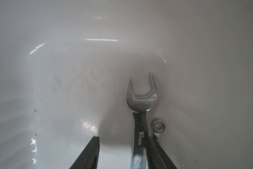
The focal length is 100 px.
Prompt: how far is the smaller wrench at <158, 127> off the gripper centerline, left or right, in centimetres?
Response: right 3.4 centimetres

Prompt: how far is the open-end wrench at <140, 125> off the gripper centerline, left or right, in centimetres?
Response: right 1.4 centimetres

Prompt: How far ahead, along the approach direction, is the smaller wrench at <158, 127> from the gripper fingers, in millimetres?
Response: about 9 millimetres

